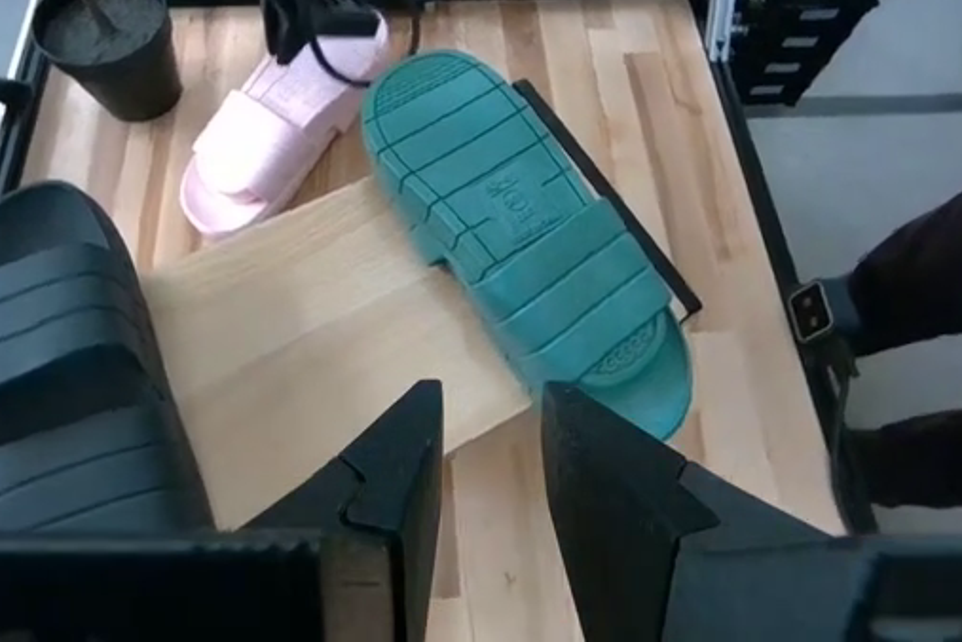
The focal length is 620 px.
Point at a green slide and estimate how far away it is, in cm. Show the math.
Position in the image: (503, 215)
Edges: (390, 72), (674, 428)
Span in the image = sqrt((674 - 390)^2 + (428 - 72)^2) = 455 px
Real span ≈ 28.4 cm
Depth = focal length * real span / span in the image = 620 * 28.4 / 455 = 38.7 cm
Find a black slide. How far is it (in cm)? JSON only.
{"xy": [52, 392], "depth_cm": 30.0}
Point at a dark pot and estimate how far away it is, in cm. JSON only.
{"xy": [124, 63], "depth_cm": 55.1}
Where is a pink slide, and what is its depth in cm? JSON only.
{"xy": [279, 120], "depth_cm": 56.1}
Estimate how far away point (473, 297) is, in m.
0.360
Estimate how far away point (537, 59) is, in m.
0.683
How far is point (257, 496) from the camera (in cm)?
35.3
